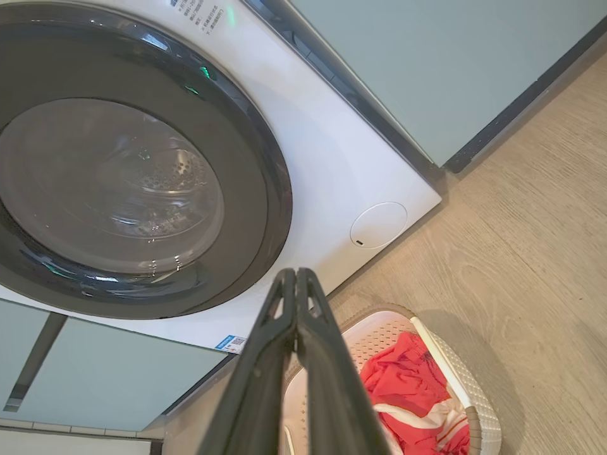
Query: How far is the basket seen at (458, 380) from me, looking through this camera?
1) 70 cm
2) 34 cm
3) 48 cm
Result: 2)
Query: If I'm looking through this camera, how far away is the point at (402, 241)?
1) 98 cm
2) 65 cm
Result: 2)
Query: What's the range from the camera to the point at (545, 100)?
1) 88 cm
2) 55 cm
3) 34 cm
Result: 2)
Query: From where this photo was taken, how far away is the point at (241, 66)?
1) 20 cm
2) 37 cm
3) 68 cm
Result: 2)
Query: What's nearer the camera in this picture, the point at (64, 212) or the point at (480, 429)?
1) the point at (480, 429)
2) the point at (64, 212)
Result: 1)
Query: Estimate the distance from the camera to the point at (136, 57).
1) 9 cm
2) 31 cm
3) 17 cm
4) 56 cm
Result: 2)
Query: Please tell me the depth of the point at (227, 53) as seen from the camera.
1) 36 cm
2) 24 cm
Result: 1)
